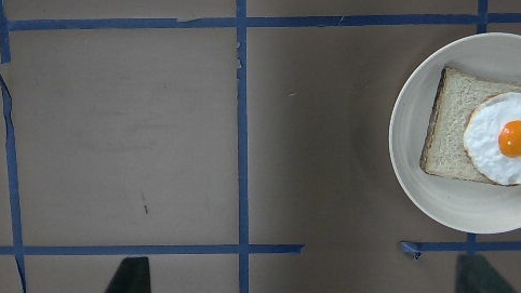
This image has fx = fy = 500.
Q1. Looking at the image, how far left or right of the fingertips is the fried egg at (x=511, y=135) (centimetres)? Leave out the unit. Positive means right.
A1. 23.2

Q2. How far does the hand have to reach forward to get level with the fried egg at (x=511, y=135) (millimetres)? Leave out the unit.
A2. 323

